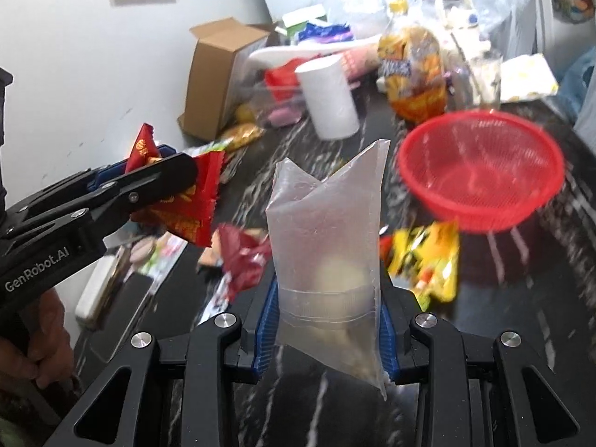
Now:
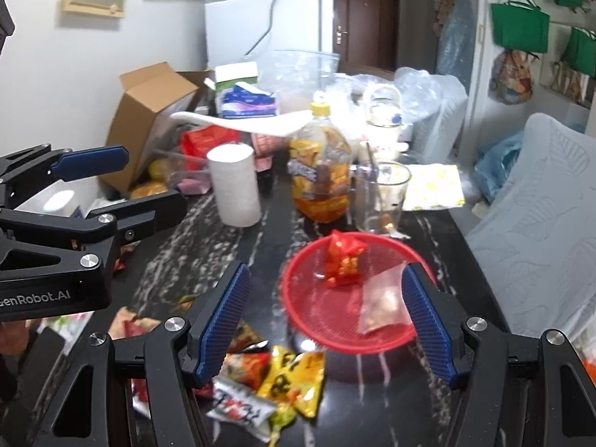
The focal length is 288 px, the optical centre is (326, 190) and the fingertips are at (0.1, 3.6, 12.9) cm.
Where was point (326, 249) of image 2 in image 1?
[435, 128]
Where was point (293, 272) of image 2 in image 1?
[407, 149]
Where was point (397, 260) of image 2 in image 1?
[510, 131]
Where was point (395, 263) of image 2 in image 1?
[508, 134]
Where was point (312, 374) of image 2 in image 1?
[445, 248]
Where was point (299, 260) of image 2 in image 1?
[410, 138]
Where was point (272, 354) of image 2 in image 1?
[395, 237]
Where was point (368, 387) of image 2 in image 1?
[507, 269]
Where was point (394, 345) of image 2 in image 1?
[528, 210]
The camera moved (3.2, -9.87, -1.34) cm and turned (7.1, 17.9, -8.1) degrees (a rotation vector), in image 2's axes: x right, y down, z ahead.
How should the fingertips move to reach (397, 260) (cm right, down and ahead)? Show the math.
In image 1: (510, 131)
Lens distortion: too large to triangulate
Estimated depth ~ 37.0 cm
Right of the camera ~ 9.5 cm
Down from the camera ~ 9.3 cm
Offset = (right, down, depth) - fingertips = (9.5, 9.3, 37.0) - (0.1, 3.6, 12.9) = (9.4, 5.7, 24.1) cm
Would the fingertips close on that exact spot? no
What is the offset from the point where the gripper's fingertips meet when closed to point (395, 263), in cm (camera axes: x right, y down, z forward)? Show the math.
In image 1: (508, 134)
Lens distortion: too large to triangulate
Estimated depth ~ 37.1 cm
Right of the camera ~ 9.3 cm
Down from the camera ~ 9.8 cm
Offset = (right, down, depth) - fingertips = (9.3, 9.8, 37.1) - (0.1, 3.6, 12.9) = (9.2, 6.2, 24.2) cm
Would the fingertips close on that exact spot? no
